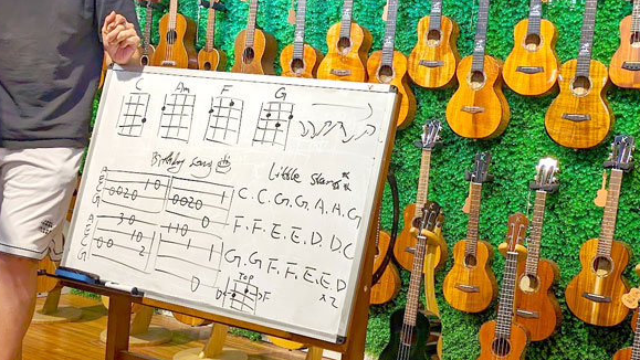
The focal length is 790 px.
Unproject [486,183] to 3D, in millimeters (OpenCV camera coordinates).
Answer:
(649, 15, 3052)

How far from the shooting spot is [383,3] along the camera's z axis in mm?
3346

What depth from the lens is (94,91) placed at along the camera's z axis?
232 centimetres

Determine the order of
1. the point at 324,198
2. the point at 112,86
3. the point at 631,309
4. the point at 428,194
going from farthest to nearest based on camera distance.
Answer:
the point at 428,194 → the point at 631,309 → the point at 112,86 → the point at 324,198

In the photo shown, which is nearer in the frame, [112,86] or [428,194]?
[112,86]

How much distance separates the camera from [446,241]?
3.13 metres

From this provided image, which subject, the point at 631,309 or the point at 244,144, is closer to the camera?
the point at 244,144

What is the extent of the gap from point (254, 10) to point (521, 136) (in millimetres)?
1311

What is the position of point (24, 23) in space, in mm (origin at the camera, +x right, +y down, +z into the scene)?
(-798, -423, 2205)

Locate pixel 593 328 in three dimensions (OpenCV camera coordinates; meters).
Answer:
(0.99, 0.54, 2.81)

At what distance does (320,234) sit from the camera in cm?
185

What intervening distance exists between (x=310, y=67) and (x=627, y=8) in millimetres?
1295

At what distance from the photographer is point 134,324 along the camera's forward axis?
11.9 ft

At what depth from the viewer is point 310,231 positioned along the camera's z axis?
1867 mm

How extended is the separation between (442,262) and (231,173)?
131 cm

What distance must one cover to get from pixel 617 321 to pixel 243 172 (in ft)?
4.82

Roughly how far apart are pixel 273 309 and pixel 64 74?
3.02ft

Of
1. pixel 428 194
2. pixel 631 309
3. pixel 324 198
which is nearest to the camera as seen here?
pixel 324 198

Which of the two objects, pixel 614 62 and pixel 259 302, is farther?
pixel 614 62

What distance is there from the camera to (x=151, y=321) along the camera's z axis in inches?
153

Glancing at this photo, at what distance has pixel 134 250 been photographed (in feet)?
6.82

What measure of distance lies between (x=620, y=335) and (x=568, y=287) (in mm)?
253

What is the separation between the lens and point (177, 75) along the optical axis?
7.14ft
